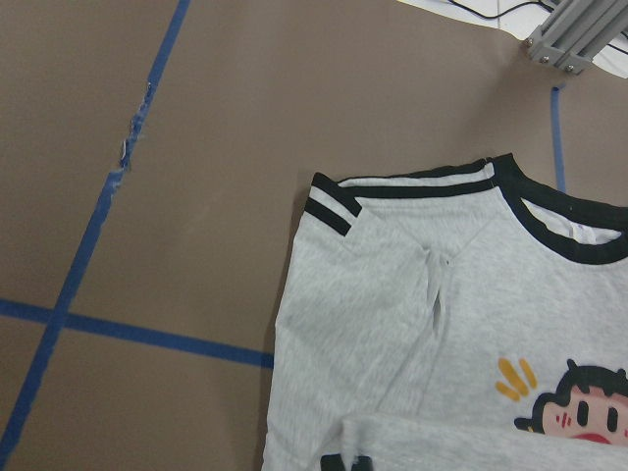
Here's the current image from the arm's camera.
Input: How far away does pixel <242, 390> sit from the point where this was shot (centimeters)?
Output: 31.3 cm.
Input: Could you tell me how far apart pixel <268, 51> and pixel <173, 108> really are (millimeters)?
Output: 112 mm.
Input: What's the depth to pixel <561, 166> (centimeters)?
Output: 46.5 cm.
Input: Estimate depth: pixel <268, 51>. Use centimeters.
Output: 43.3 cm.
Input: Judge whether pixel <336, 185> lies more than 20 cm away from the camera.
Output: Yes.
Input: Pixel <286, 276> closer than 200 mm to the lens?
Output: No.
